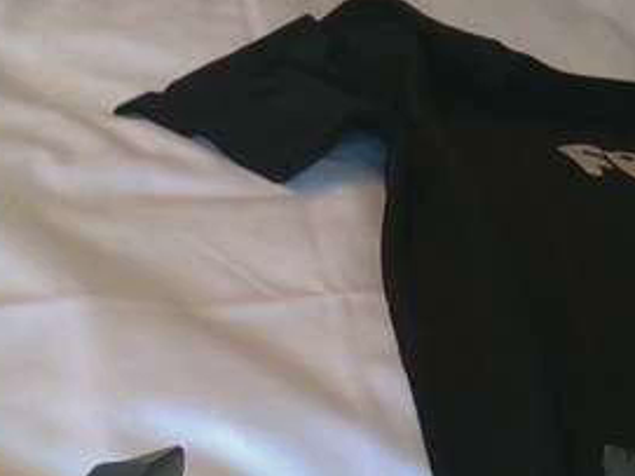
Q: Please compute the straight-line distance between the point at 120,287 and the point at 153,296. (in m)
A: 0.015
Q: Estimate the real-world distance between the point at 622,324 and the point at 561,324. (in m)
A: 0.032
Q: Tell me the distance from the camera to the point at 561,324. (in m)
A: 0.412
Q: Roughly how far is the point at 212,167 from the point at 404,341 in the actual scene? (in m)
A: 0.179
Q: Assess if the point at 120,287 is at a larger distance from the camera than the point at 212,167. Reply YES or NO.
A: NO
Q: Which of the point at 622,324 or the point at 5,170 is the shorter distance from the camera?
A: point at 622,324
